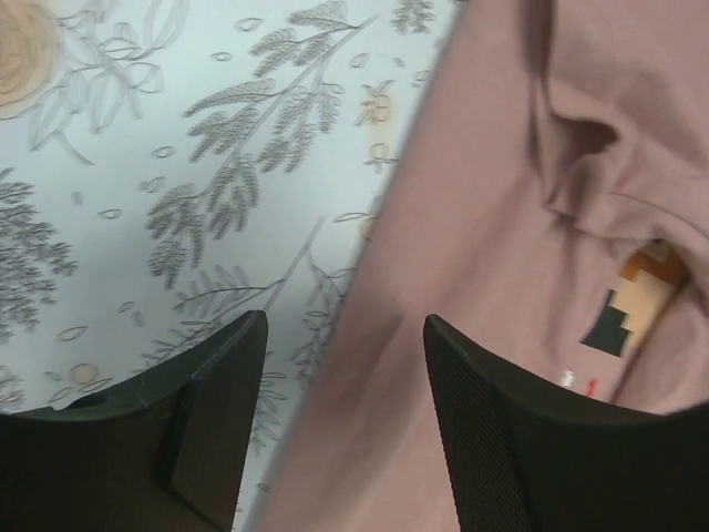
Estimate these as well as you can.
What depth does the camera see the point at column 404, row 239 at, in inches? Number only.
6.2

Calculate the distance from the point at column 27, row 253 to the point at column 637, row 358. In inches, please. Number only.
10.1

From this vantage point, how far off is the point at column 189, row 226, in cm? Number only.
13.9

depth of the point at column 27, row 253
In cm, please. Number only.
12.7

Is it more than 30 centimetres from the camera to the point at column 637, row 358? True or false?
false

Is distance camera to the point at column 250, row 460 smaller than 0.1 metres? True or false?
false

